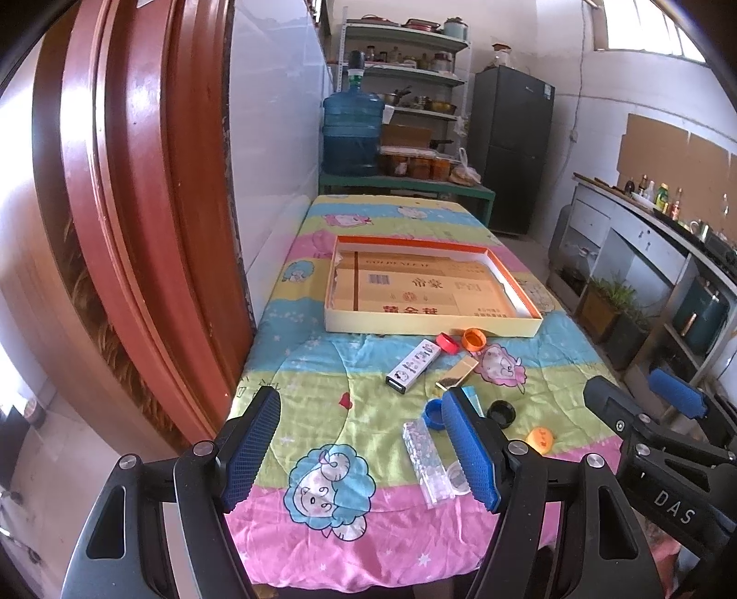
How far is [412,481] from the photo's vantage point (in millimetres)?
207

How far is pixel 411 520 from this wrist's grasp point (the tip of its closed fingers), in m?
0.139

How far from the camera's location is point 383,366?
1.014 ft

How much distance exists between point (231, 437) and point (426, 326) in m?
0.294

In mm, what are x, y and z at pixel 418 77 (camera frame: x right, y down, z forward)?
(449, -1956, 1692)

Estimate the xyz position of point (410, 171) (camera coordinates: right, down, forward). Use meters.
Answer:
(0.218, -0.673, 1.189)

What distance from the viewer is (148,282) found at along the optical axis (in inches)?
6.81

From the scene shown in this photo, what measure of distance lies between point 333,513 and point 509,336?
315mm

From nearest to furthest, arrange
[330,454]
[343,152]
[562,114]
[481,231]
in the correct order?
[330,454]
[481,231]
[343,152]
[562,114]

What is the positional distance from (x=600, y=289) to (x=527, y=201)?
1282mm

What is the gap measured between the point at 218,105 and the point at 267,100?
18.6cm

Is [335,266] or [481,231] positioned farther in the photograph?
[481,231]

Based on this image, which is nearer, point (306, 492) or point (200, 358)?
point (306, 492)

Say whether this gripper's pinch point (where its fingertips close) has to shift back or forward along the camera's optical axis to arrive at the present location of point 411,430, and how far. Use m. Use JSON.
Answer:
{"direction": "forward", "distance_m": 0.100}

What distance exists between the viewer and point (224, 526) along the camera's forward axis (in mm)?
46

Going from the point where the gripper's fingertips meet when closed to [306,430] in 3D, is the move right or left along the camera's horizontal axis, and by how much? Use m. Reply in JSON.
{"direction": "left", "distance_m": 0.052}

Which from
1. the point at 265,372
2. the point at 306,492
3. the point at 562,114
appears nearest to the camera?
the point at 306,492

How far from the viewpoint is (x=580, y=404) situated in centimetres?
26.5

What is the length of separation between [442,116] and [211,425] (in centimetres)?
240.1

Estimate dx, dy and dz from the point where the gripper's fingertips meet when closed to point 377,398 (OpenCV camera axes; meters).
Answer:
(0.014, 0.047, 0.146)

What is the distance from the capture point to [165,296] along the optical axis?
0.609ft

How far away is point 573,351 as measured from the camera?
34.3cm

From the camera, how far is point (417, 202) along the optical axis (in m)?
0.870

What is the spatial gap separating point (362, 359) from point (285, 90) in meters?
0.469

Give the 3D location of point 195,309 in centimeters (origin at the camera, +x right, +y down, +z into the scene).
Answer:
(-13.6, -0.5, 20.2)

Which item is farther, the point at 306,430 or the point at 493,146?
the point at 493,146

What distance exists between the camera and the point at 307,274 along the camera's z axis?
449 millimetres
